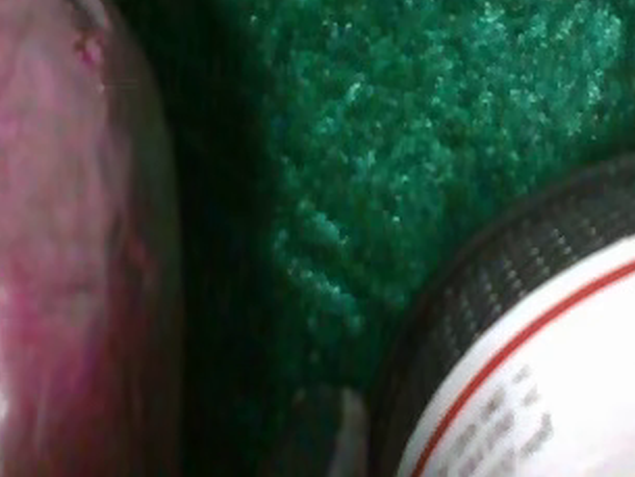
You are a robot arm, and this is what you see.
For pixel (19, 309) versus pixel (223, 296), the deeper object is pixel (223, 296).
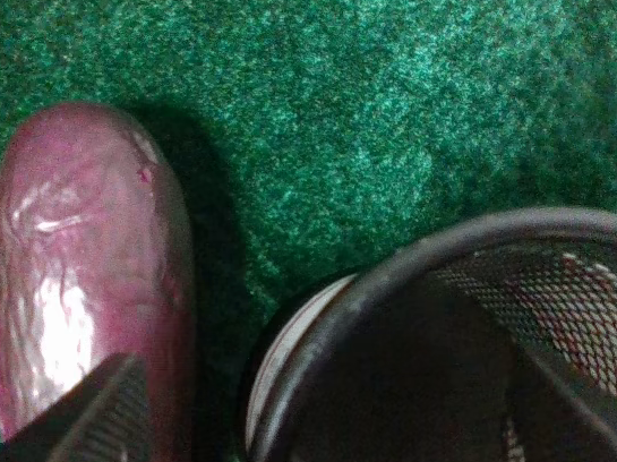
For pixel (129, 143) versus pixel (361, 454), the deeper object is pixel (361, 454).
